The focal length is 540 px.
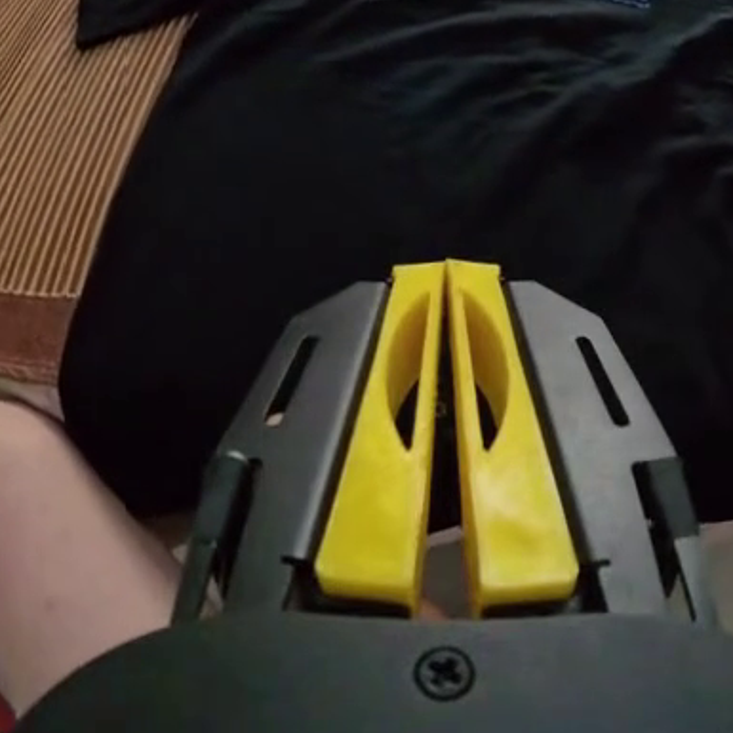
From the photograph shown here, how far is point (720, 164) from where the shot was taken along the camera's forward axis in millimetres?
374

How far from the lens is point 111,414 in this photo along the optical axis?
357mm

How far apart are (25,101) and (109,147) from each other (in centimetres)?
14.7

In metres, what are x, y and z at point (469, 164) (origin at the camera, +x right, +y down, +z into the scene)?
(0.078, -0.154, 0.385)

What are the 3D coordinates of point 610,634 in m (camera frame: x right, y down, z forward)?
(0.026, 0.031, 0.053)

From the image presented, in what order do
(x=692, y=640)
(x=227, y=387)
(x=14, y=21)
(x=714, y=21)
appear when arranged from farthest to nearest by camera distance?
(x=14, y=21) > (x=714, y=21) > (x=227, y=387) > (x=692, y=640)

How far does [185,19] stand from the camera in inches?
18.49

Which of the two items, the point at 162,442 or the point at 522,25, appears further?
the point at 522,25

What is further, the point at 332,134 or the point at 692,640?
the point at 332,134

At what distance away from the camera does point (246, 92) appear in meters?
0.43

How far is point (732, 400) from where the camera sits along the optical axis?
0.33 meters

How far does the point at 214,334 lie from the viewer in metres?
0.36

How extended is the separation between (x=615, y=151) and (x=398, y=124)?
18.2 cm

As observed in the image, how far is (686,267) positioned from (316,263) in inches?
10.88

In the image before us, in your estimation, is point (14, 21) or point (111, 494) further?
point (14, 21)

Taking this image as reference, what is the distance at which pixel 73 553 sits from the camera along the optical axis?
1.021 feet

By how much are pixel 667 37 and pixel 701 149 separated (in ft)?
0.51

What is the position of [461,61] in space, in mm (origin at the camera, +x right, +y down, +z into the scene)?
(80, -268, 417)

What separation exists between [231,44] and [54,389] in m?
0.34

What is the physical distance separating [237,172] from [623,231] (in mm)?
305

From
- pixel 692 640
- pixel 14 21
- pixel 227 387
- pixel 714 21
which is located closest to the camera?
pixel 692 640

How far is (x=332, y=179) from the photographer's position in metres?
0.39

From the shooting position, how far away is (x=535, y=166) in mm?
380
